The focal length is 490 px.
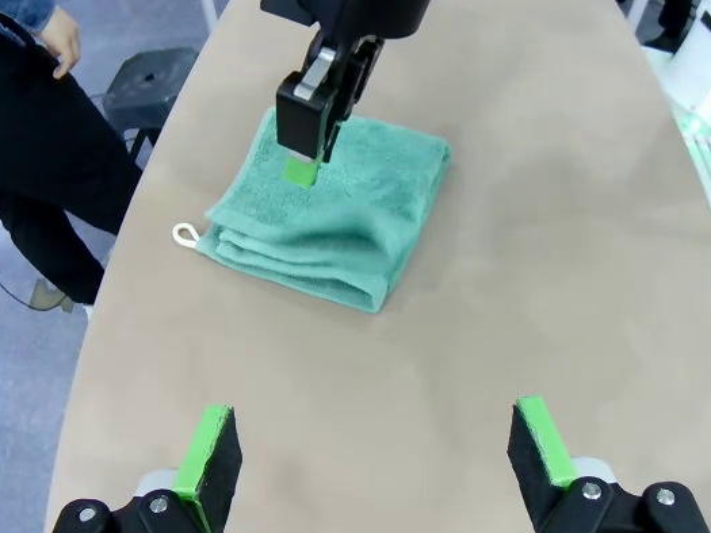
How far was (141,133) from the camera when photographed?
1.416 m

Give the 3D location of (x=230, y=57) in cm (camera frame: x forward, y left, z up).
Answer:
(55.8, 15.5, 25.8)

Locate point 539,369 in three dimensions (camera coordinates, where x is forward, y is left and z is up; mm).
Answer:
(355, -142, -79)

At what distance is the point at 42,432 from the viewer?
118.4 centimetres

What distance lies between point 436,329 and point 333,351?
81 mm

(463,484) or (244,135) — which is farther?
(244,135)

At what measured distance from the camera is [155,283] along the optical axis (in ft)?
1.321

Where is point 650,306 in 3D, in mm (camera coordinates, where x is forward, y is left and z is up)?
(378, -259, -34)

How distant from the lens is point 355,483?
1.043ft

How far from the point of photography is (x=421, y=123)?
487 mm

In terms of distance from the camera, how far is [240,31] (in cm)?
58.8

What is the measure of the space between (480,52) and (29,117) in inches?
27.32

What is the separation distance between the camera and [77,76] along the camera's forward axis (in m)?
2.000

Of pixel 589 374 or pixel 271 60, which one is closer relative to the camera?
pixel 589 374

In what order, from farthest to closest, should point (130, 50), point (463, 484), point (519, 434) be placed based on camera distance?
point (130, 50)
point (463, 484)
point (519, 434)

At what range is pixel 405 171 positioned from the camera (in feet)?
1.466

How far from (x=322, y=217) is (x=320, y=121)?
15.9 cm

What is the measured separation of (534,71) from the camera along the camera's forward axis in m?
0.533

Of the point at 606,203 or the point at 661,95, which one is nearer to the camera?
the point at 606,203

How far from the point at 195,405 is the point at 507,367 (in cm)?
23.8

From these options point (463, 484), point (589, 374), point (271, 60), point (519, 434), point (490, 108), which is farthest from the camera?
point (271, 60)

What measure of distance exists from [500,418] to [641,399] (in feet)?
0.402

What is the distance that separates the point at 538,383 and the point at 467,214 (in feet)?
0.530
